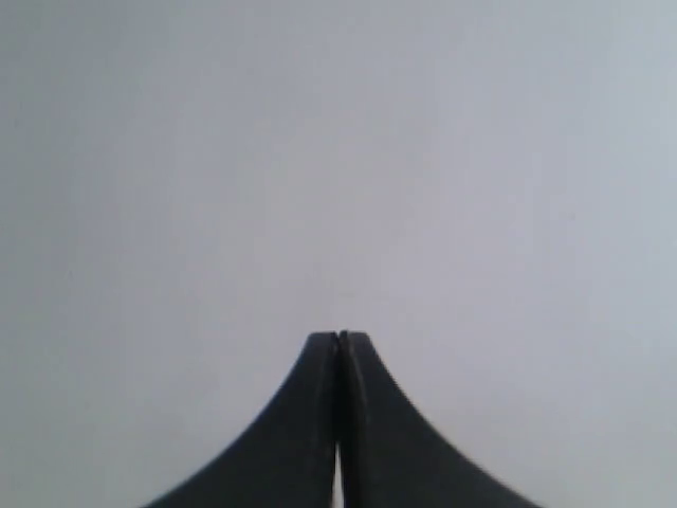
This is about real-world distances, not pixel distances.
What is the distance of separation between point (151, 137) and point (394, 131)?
30.8 centimetres

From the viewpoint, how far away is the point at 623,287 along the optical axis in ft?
2.396

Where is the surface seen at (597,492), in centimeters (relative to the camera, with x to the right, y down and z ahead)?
(36.0, 36.2, 72.6)

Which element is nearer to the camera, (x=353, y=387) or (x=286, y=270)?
(x=353, y=387)

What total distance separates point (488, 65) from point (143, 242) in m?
0.503

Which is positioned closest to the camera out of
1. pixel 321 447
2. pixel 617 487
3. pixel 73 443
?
pixel 321 447

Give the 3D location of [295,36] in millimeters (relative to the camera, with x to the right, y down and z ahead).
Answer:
(-52, -247, 666)

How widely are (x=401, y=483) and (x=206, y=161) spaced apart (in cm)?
63.2

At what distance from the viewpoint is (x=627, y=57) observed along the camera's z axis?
0.722 m

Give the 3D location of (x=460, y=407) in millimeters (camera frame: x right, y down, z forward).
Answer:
(166, 237, 700)

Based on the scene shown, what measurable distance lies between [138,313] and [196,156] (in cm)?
20.8

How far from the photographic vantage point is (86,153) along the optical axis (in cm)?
64.0

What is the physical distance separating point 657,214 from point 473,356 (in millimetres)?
328

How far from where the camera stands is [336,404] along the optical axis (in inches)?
3.78

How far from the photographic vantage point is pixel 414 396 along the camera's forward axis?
0.691 meters

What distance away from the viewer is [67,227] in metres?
0.637

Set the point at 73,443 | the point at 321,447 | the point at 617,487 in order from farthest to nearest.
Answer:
the point at 617,487 → the point at 73,443 → the point at 321,447

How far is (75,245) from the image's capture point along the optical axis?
2.092ft

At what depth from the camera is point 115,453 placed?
632 mm

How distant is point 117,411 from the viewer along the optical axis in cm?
63.5

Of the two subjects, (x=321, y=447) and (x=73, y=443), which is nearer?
(x=321, y=447)

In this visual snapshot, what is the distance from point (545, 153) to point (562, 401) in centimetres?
33.9
